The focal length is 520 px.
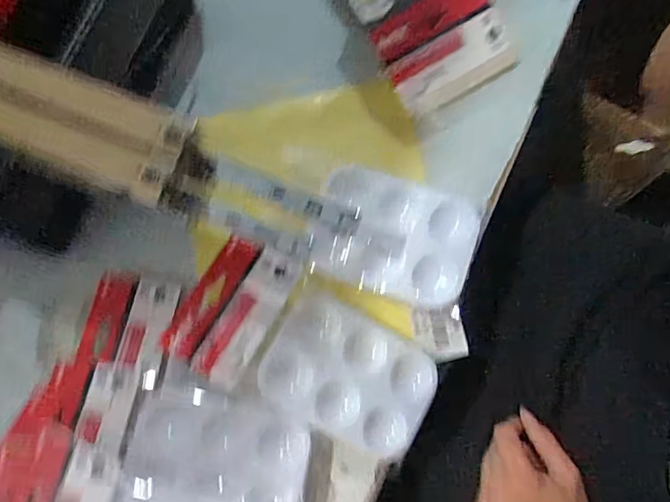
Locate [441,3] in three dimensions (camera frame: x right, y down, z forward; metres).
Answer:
(0.084, -0.194, 0.408)

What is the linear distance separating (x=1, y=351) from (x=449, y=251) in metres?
0.34

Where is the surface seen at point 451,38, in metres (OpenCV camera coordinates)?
(0.093, -0.169, 0.415)

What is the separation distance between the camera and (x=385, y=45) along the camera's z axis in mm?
409

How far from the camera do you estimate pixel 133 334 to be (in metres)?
0.39

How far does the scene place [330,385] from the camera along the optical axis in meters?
0.38

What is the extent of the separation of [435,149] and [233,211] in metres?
0.20

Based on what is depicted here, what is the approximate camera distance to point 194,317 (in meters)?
0.38

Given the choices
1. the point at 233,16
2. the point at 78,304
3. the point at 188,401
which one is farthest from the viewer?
the point at 233,16

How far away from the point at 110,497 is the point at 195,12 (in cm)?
39.2

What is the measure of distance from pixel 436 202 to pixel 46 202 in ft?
0.96

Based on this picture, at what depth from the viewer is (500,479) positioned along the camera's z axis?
0.39m

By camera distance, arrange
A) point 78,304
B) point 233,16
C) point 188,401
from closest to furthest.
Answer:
point 188,401 → point 78,304 → point 233,16

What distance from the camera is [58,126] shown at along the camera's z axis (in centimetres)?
33.8

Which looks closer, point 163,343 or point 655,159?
point 163,343

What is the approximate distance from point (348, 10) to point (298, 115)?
3.65 inches

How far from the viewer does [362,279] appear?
39.4cm

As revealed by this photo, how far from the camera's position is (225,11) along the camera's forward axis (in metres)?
0.47

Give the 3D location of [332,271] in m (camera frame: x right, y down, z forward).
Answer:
(-0.002, 0.015, 0.389)

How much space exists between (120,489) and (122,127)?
232 millimetres

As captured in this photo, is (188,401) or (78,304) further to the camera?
(78,304)

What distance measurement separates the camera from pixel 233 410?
36.8cm
